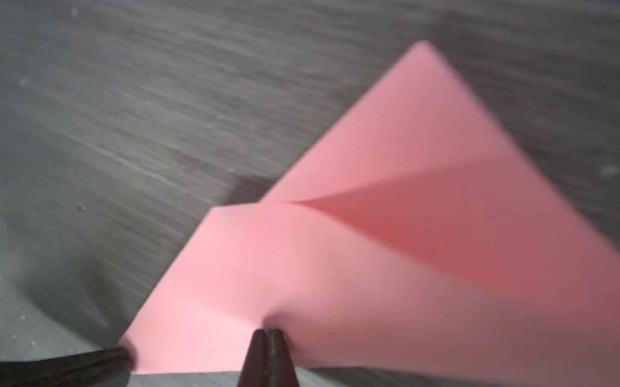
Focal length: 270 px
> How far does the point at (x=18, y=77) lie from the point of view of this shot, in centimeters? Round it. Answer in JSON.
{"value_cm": 9}
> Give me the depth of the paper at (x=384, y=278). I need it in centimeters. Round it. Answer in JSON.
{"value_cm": 8}
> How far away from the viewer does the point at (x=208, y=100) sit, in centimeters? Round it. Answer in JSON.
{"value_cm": 8}
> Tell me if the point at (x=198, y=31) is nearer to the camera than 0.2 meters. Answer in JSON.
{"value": true}
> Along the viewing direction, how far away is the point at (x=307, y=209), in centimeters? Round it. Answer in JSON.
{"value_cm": 8}
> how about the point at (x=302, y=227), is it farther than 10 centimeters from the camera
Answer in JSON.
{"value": false}
